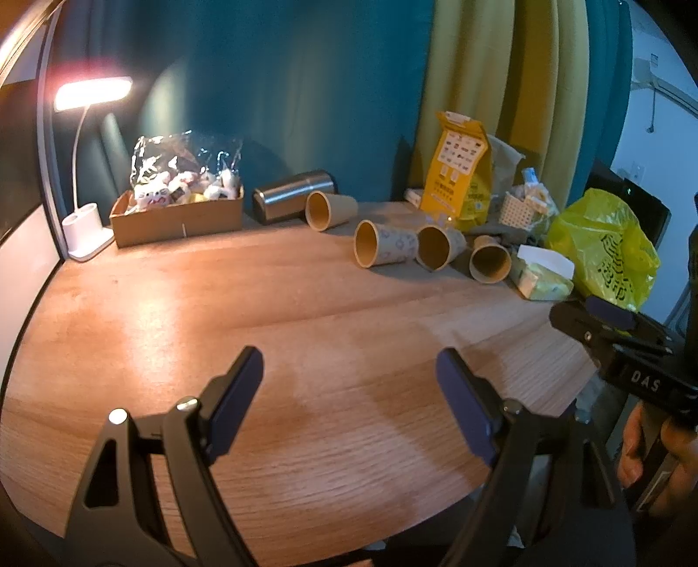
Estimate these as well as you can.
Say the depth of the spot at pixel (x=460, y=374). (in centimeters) approx. 9.4 cm
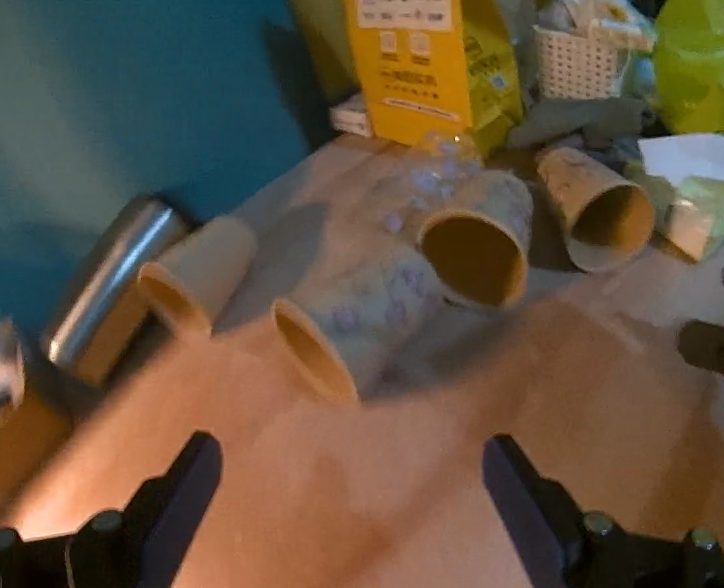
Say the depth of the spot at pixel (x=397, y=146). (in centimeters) approx. 44.2 cm
